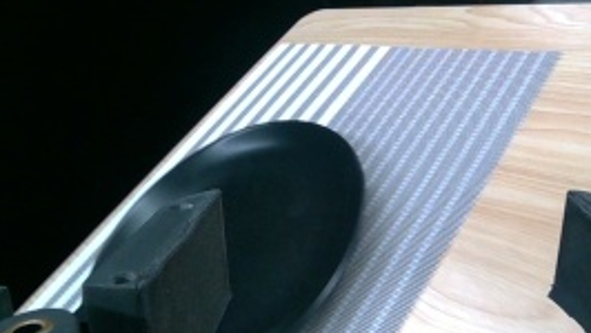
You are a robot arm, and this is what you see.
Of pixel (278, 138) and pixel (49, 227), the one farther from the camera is pixel (49, 227).
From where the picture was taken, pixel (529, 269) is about 22.7 cm away.
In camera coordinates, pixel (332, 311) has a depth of 26.9 cm.
